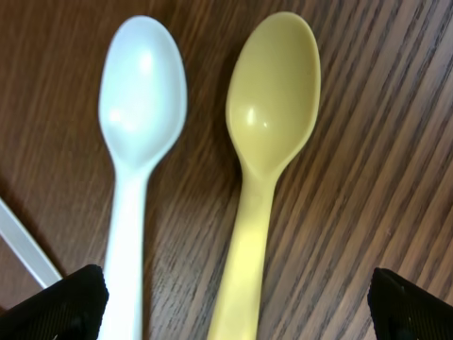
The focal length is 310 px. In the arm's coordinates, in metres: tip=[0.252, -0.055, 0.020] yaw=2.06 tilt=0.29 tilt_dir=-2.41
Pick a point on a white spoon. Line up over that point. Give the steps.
White spoon: at (143, 88)
Where the gripper would land: (241, 251)
Error right in the picture ≈ -0.036 m
Error up in the picture ≈ 0.061 m
Picture right, in the arm's axes = (cos(yaw), sin(yaw)) = (cos(2.06), sin(2.06)) = (-0.470, 0.883)
Picture up, in the arm's axes = (-sin(yaw), cos(yaw)) = (-0.883, -0.470)
Move = error right × picture right + error up × picture up = -0.036 × (-0.470, 0.883) + 0.061 × (-0.883, -0.470) = (-0.037, -0.060) m
Goal = tip + move = (0.252, -0.055) + (-0.037, -0.060) = (0.215, -0.115) m
Distance to move = √((-0.037)² + (-0.060)²) = 0.070 m
Lined up before moving (within 0.02 m)? 0.070 ≥ 0.02, so no
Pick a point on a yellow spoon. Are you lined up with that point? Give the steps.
Yellow spoon: at (274, 86)
Where the gripper would land: (241, 251)
Error right in the picture ≈ 0.011 m
Error up in the picture ≈ 0.062 m
Picture right, in the arm's axes = (cos(yaw), sin(yaw)) = (cos(2.06), sin(2.06)) = (-0.470, 0.883)
Picture up, in the arm's axes = (-sin(yaw), cos(yaw)) = (-0.883, -0.470)
Move = error right × picture right + error up × picture up = 0.011 × (-0.470, 0.883) + 0.062 × (-0.883, -0.470) = (-0.060, -0.019) m
Goal = tip + move = (0.252, -0.055) + (-0.060, -0.019) = (0.192, -0.074) m
Distance to move = √((-0.060)² + (-0.019)²) = 0.063 m
Lined up (within 0.02 m)? 0.063 ≥ 0.02, so no
